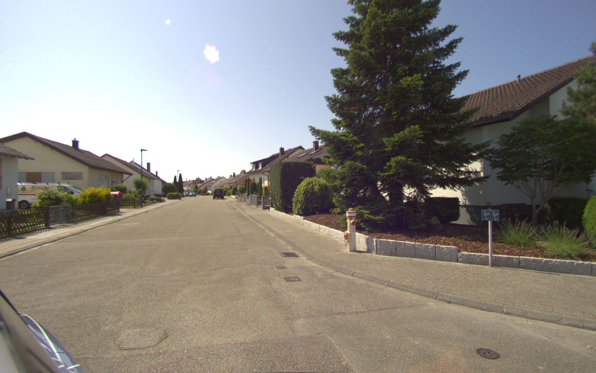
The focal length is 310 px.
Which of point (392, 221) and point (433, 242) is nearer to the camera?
point (433, 242)

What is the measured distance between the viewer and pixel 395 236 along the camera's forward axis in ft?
27.0

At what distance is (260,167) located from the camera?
59.9 meters

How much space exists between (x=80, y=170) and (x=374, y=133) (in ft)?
97.4

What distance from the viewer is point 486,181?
31.4ft

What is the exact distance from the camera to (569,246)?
5768 millimetres

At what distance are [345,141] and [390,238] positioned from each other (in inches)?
129

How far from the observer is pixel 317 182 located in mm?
15018

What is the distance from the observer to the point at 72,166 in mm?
29061

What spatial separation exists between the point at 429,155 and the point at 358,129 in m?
3.52

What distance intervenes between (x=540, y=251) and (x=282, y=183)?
12136mm

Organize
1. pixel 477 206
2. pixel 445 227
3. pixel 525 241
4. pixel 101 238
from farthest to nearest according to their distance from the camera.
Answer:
pixel 477 206, pixel 101 238, pixel 445 227, pixel 525 241

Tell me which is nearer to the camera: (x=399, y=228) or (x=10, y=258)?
(x=10, y=258)

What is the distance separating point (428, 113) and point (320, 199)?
5.91 m

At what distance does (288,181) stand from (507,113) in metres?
10.2

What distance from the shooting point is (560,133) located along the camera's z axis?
7.81 m

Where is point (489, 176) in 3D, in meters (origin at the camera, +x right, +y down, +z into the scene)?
(6.04, -0.26, 9.54)

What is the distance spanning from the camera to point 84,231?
40.5ft

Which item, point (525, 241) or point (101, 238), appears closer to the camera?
point (525, 241)

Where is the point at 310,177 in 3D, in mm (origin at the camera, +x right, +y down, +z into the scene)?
(960, -450, 17269)

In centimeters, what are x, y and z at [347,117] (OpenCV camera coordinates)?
(171, -206, 975)

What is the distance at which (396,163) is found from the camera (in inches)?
357

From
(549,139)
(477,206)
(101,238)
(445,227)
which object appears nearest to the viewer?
(549,139)
